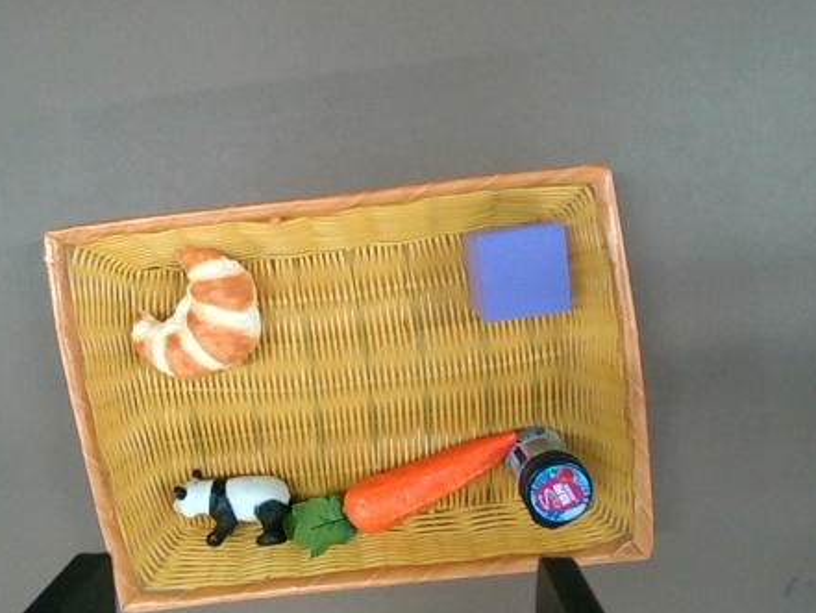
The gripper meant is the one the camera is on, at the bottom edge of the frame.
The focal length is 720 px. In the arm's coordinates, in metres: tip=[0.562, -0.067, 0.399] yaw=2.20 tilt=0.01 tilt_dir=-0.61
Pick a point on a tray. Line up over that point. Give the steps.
Tray: at (374, 371)
Where the gripper would land: (363, 361)
Gap right in the image ≈ 0.009 m
Gap up in the image ≈ -0.008 m
Image right, in the arm's axes = (cos(yaw), sin(yaw)) = (cos(2.20), sin(2.20)) = (-0.589, 0.808)
Image up, in the arm's axes = (-sin(yaw), cos(yaw)) = (-0.808, -0.589)
Move = gap right * image right + gap up * image up = 0.009 * (-0.589, 0.808) + (-0.008) * (-0.808, -0.589) = (0.001, 0.012) m
New position = tip + move = (0.562, -0.067) + (0.001, 0.012) = (0.563, -0.055) m
Distance to move = sqrt(0.001^2 + 0.012^2) = 0.012 m
Lined up already (within 0.02 m)? 0.012 < 0.02, so yes
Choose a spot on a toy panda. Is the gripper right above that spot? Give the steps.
Toy panda: at (259, 497)
Where the gripper would land: (363, 361)
Gap right in the image ≈ -0.079 m
Gap up in the image ≈ -0.098 m
Image right, in the arm's axes = (cos(yaw), sin(yaw)) = (cos(2.20), sin(2.20)) = (-0.589, 0.808)
Image up, in the arm's axes = (-sin(yaw), cos(yaw)) = (-0.808, -0.589)
Move = gap right * image right + gap up * image up = -0.079 * (-0.589, 0.808) + (-0.098) * (-0.808, -0.589) = (0.126, -0.006) m
New position = tip + move = (0.562, -0.067) + (0.126, -0.006) = (0.688, -0.073) m
Distance to move = sqrt(0.126^2 + (-0.006)^2) = 0.126 m
Lined up (within 0.02 m)? 0.126 >= 0.02, so no
